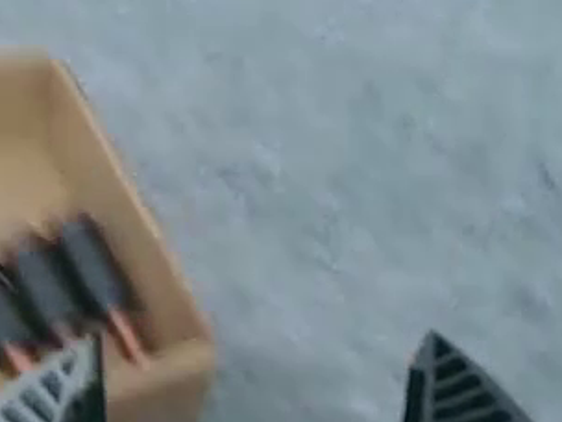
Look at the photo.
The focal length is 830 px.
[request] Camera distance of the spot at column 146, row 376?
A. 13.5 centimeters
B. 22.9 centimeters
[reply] B.
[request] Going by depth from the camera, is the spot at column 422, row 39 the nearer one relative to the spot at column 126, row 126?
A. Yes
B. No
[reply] B.
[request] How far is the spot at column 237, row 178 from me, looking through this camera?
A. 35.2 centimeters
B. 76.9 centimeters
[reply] A.
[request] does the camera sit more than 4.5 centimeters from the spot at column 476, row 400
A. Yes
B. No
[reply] A.
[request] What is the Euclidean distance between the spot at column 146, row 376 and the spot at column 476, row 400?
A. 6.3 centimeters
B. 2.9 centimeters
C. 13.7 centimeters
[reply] C.
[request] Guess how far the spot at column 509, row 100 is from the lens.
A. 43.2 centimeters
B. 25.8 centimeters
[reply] A.
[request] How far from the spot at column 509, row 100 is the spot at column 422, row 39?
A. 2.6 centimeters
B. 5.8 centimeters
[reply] B.
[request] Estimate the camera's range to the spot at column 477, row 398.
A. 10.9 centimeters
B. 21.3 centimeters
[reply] A.
